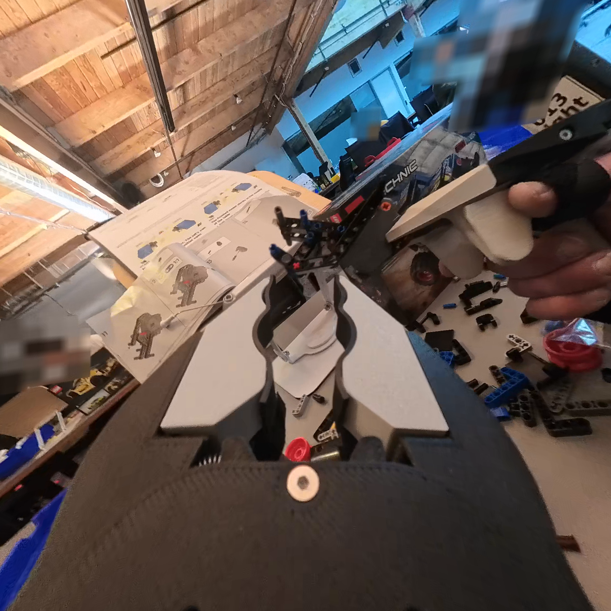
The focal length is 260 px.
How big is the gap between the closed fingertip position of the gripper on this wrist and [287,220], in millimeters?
47

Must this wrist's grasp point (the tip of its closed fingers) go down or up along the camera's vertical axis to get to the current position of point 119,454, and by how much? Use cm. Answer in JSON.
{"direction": "down", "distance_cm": 4.9}

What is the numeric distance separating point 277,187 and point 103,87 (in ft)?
15.29

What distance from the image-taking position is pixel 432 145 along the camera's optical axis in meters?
0.34

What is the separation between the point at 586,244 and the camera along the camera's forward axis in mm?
150

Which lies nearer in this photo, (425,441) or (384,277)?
(425,441)

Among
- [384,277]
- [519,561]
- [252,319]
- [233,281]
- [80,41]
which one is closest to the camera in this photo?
[519,561]

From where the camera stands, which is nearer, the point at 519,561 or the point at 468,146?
the point at 519,561

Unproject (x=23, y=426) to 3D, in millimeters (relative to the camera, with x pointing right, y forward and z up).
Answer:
(-1652, 1501, -711)

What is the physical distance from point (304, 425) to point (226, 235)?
1.000ft

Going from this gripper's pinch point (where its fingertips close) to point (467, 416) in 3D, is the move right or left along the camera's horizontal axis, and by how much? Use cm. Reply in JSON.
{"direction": "right", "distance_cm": 4.1}

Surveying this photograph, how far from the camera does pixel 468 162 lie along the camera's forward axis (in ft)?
1.21

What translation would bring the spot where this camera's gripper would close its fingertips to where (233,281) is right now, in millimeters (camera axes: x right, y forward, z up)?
(-100, 205, 18)

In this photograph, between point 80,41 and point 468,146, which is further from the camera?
point 80,41

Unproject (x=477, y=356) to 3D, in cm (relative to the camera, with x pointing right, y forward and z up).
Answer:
(17.5, 26.2, -5.2)

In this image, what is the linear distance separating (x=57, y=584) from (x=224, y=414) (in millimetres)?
35

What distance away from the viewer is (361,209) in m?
0.15

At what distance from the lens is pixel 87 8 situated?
7.878ft

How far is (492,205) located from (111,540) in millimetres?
201

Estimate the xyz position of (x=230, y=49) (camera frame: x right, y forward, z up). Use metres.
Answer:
(-1.147, 3.924, 3.924)

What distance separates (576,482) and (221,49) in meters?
5.64

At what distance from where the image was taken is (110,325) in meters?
0.35

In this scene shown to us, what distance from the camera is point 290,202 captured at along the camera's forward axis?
0.43m

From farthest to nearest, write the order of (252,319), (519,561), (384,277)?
(384,277)
(252,319)
(519,561)

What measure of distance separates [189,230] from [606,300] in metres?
0.48

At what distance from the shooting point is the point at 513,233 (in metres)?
0.15

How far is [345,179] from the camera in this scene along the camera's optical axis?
11.648 ft
